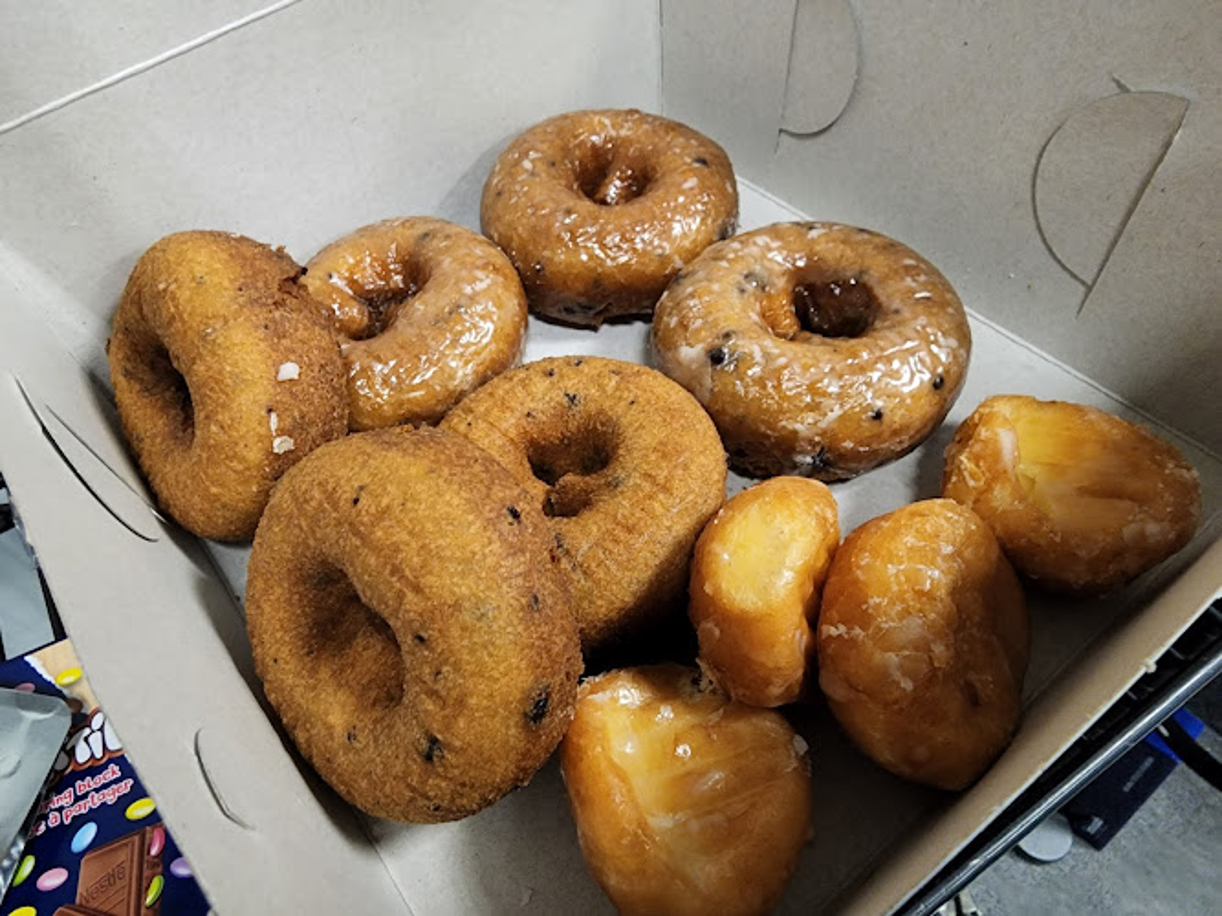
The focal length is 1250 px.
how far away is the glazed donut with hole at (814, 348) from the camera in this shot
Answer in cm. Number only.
32.9
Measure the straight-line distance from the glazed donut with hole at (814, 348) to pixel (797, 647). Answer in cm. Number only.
9.2
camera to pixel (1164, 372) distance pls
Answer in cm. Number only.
34.2
